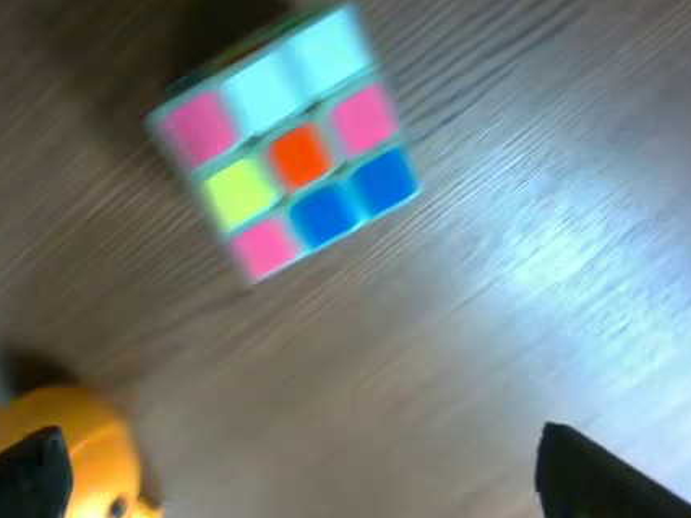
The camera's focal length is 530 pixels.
The remaining forward travel before the fingers are even with the orange toy at (x=109, y=517) is 63 mm.
For the TCP to aim directly at the orange toy at (x=109, y=517), the required in-plane correction is 66 mm left and 92 mm down.
